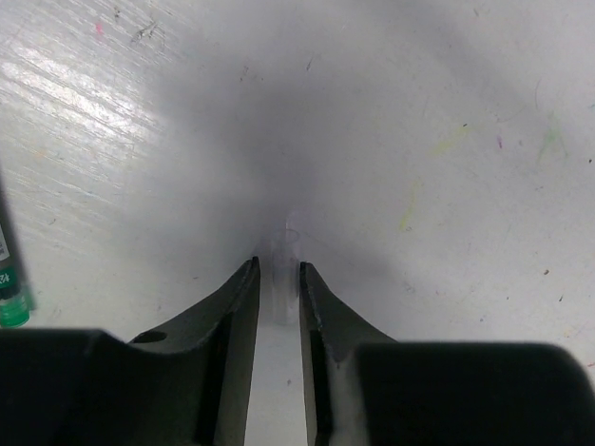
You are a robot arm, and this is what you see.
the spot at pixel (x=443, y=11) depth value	12 cm
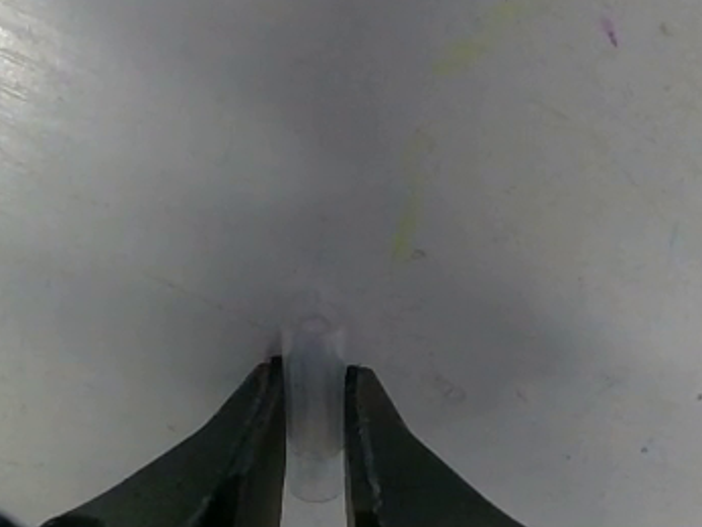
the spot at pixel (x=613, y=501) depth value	19 cm
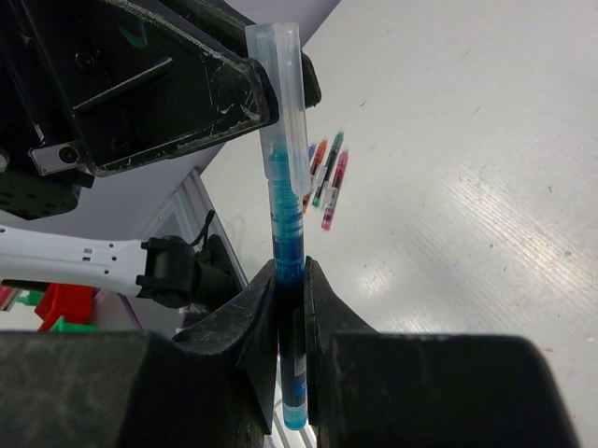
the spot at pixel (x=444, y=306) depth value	38 cm
